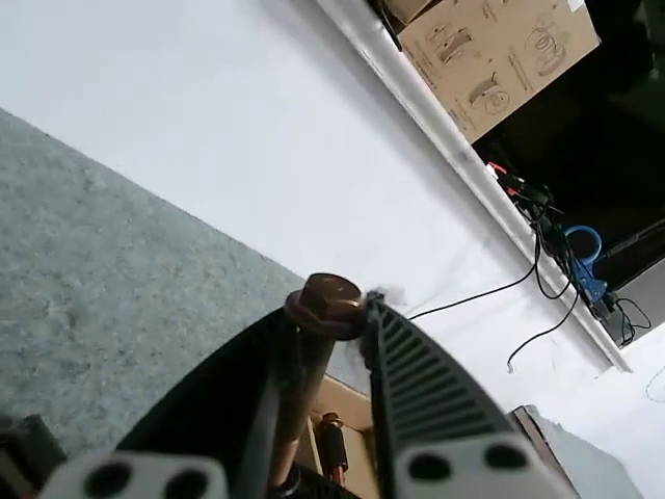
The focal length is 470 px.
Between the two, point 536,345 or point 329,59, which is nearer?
point 329,59

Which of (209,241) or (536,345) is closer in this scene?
(209,241)

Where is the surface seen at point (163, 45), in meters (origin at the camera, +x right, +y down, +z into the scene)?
(-0.138, -0.166, 0.382)

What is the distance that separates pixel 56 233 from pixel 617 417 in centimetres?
144.1

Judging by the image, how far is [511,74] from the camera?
21.99 inches

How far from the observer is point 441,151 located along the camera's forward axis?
0.549m

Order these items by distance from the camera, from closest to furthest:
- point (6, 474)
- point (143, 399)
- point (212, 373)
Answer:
point (212, 373), point (6, 474), point (143, 399)

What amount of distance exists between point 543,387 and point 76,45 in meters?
1.083

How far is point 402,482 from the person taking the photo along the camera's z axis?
71 millimetres

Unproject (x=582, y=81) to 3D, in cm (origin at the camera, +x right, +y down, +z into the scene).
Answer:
(40.6, -27.5, 77.0)

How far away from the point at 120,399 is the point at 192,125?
0.257m

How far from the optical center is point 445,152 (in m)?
0.551

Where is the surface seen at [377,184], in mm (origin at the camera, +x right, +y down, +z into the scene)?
(52, -78, 562)

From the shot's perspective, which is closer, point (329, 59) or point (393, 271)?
point (329, 59)

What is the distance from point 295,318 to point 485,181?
52.8 centimetres

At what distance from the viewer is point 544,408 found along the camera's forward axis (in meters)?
1.138

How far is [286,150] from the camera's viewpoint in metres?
0.487

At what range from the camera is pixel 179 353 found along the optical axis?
13.46 inches

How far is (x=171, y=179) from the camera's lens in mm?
463

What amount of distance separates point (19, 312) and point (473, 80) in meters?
0.500

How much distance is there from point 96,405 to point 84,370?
0.076 feet

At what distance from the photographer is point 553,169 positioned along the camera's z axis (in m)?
0.857

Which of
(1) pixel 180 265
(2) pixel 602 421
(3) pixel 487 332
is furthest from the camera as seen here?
(2) pixel 602 421
